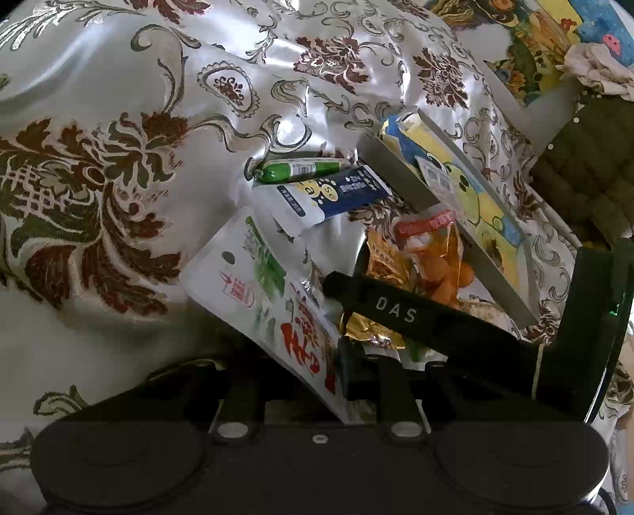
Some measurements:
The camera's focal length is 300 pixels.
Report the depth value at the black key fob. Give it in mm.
I don't see any black key fob in this image.
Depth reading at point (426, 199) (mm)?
332 mm.
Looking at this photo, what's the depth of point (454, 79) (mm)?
520 mm.
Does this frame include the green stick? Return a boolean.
True
